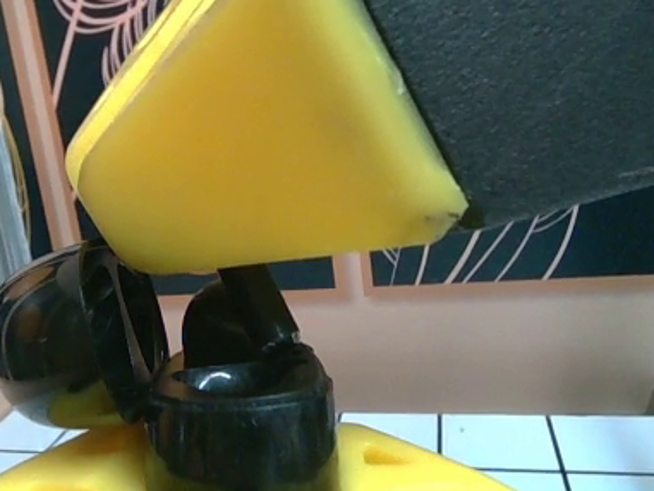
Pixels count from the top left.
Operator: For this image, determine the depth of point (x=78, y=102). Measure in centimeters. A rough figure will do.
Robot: ~76 cm.
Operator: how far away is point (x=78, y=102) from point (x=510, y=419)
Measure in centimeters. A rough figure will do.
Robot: ~58 cm.
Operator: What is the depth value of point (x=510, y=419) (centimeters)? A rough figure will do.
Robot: ~69 cm.
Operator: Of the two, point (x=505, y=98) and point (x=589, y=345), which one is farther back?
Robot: Point (x=589, y=345).
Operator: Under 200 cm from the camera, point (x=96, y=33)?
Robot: Yes.
